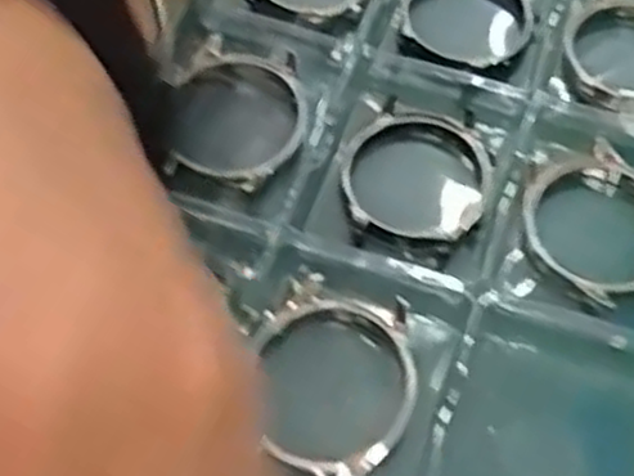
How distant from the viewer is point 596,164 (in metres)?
0.28

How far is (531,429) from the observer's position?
252 millimetres

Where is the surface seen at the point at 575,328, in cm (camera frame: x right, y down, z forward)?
(7.5, 2.6, 26.5)

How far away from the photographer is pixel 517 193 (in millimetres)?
275

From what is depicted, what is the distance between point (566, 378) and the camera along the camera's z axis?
258 mm

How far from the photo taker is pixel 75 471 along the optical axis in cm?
9.9

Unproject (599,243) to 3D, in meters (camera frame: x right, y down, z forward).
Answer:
(0.087, 0.002, 0.280)

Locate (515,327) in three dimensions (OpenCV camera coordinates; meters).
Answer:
(0.057, 0.025, 0.264)

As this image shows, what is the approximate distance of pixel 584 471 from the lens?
0.803 feet

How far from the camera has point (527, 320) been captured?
10.47 inches

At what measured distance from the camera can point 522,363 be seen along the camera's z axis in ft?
0.85

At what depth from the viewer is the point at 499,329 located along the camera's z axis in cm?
26.3
